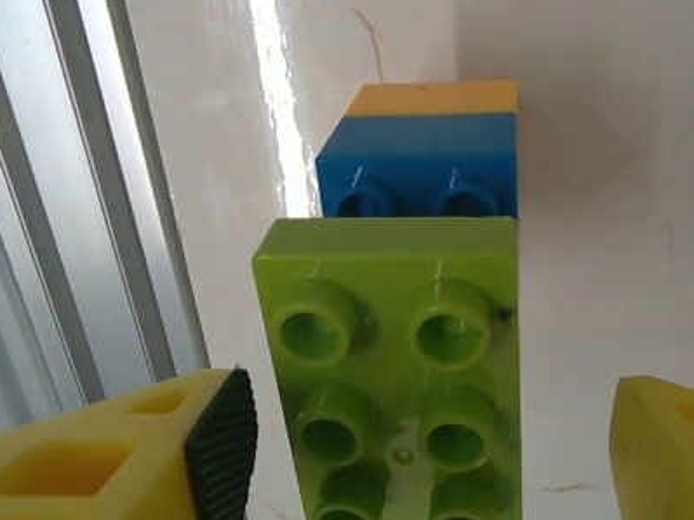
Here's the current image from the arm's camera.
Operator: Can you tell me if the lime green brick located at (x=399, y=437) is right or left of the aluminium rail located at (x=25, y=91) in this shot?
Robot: Right.
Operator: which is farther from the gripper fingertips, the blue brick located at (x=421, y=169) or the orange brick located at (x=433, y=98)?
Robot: The orange brick.
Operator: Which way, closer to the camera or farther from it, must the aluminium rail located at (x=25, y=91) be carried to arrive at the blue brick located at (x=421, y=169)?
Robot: Closer.
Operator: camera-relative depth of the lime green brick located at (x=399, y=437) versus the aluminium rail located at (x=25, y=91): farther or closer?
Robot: Closer.
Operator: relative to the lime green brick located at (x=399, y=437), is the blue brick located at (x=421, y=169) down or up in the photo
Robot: Up.
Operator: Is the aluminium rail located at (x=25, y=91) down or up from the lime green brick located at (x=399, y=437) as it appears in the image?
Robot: Up.
